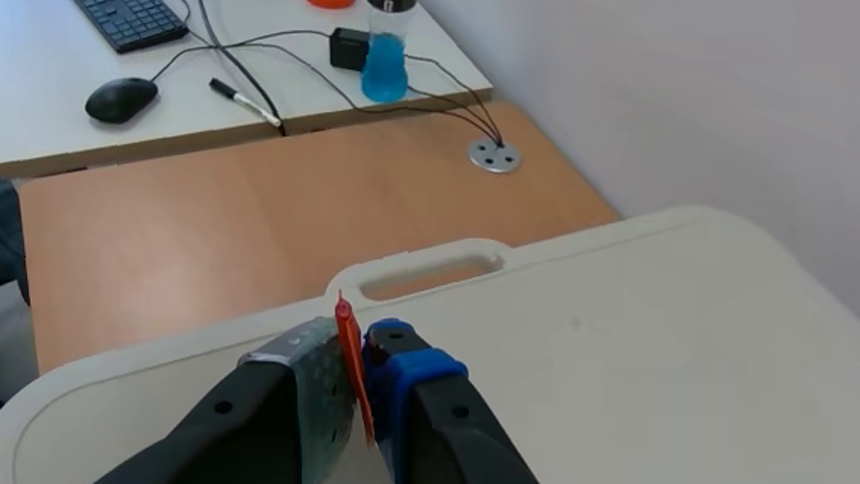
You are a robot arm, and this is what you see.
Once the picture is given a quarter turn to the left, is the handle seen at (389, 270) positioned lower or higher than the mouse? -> higher
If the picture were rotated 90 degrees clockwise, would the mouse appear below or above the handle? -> above
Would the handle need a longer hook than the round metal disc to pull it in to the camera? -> no
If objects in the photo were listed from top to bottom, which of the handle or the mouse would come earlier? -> the mouse
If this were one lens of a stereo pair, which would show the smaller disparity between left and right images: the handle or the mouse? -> the mouse
